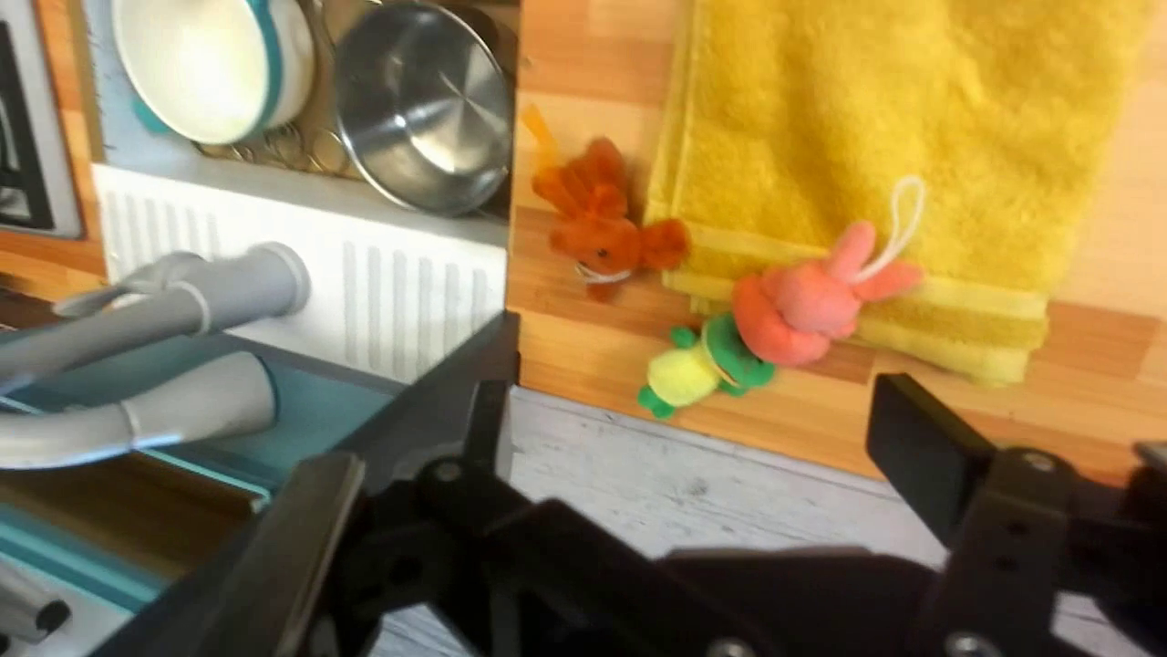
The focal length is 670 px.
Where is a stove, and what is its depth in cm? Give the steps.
Position in the image: (38, 199)
Edge pixels: (41, 41), (41, 234)
Size in the image = 234 − 41 = 193 px
Real size ≈ 14.1 cm
Depth = focal length × real size ÷ size in the image = 670 × 14.1 ÷ 193 = 48.9 cm
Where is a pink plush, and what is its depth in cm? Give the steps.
Position in the image: (800, 302)
Edge pixels: (742, 338), (897, 261)
Size in the image = √((897 − 742)² + (338 − 261)²) = 173 px
Real size ≈ 7.7 cm
Depth = focal length × real size ÷ size in the image = 670 × 7.7 ÷ 173 = 29.8 cm
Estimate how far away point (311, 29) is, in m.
0.462
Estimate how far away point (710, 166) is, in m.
0.328
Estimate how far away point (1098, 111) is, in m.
0.268
